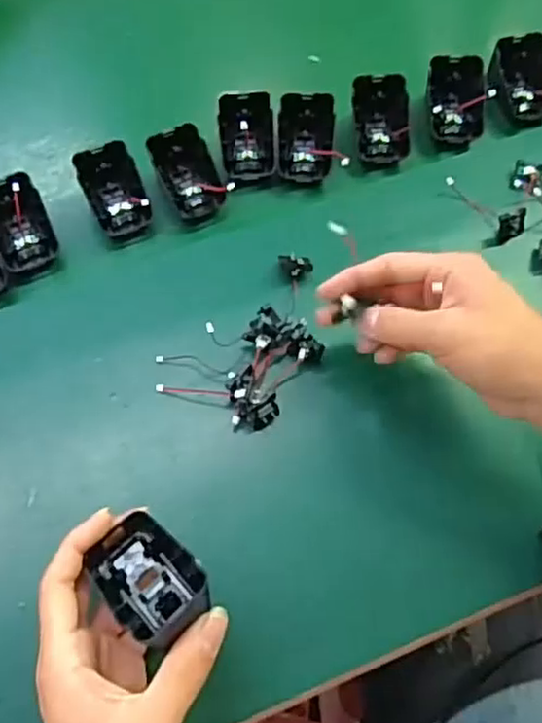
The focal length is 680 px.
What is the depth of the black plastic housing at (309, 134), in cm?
54.0
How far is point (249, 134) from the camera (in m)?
0.531
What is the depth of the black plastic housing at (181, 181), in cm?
52.3
